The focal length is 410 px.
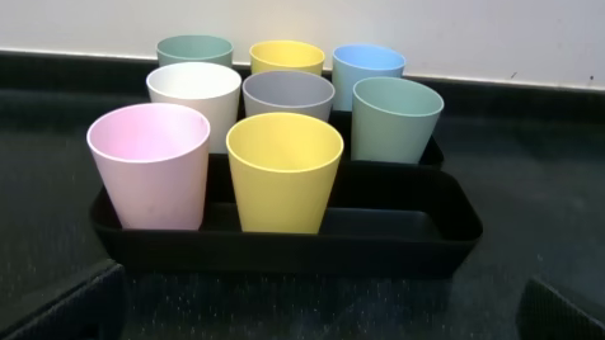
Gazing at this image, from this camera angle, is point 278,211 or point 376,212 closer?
point 278,211

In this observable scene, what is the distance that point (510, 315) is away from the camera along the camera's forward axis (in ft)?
0.886

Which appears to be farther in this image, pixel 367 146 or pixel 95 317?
pixel 367 146

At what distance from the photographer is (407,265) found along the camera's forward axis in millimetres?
278

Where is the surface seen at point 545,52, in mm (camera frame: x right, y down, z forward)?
(284, -137, 477)

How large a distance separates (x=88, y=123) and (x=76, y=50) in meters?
0.103

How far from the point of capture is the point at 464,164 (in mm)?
422

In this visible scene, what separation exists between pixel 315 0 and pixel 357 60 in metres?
0.077

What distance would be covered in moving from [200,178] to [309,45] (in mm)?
244

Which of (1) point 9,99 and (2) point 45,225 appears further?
(1) point 9,99

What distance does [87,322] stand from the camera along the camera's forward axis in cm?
9.0

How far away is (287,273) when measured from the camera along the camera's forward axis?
0.929ft

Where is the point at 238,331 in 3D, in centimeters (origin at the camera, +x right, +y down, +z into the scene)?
(-3.8, 9.7, 24.6)

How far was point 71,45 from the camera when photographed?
472 mm

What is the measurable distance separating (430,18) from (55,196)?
1.337 feet

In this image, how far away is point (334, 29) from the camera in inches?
17.75

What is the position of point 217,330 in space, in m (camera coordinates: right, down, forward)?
(-0.050, 0.096, 0.245)

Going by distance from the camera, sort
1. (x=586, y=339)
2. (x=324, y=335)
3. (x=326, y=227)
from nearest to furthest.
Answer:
(x=586, y=339) < (x=324, y=335) < (x=326, y=227)

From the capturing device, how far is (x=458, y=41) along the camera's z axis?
464 millimetres

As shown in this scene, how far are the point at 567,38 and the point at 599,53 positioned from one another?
5.0 cm

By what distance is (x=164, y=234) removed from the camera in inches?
9.96

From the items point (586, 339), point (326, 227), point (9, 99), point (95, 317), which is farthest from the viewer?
point (9, 99)

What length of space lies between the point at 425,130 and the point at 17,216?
32.2cm
